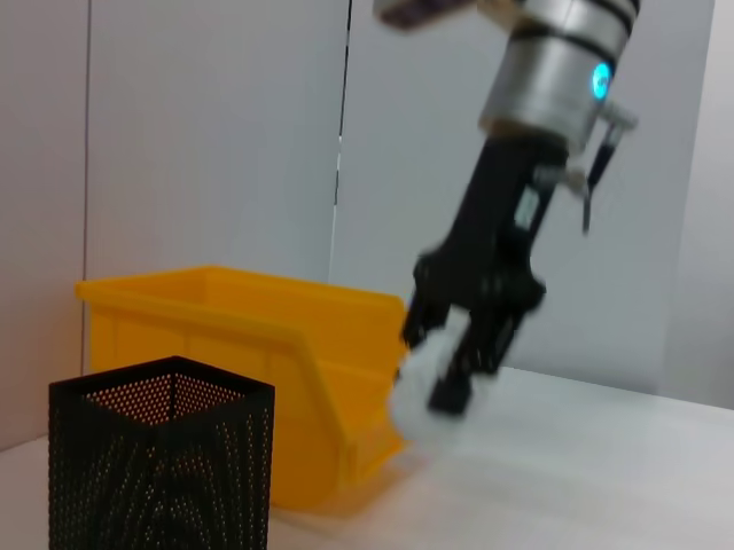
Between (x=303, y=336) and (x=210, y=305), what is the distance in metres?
0.21

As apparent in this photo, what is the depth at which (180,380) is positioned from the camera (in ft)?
1.18

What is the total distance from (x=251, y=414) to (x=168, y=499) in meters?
0.05

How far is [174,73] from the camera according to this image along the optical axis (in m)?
0.58

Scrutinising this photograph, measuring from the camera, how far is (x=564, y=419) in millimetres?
639

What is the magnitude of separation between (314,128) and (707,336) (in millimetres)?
1780

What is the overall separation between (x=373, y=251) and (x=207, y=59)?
328 mm

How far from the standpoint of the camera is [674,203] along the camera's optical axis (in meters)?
0.74

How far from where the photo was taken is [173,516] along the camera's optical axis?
0.930 feet

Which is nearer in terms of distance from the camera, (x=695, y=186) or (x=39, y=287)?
(x=39, y=287)

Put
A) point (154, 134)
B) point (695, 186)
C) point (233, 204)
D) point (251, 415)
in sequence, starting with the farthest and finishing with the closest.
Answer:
1. point (695, 186)
2. point (233, 204)
3. point (154, 134)
4. point (251, 415)

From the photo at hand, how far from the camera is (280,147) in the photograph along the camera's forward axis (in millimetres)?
741

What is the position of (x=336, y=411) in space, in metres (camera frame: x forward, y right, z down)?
(0.396, -0.013, 0.076)

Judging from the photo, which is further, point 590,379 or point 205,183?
point 590,379

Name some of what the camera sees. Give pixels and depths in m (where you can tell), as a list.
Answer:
- paper ball (419,385)
- trash can (252,356): 0.418 m
- pen holder (161,460): 0.273 m

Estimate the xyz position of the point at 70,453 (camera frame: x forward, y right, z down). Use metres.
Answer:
(0.301, -0.123, 0.075)

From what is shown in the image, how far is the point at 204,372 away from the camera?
350 mm

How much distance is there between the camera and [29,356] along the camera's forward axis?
0.49m
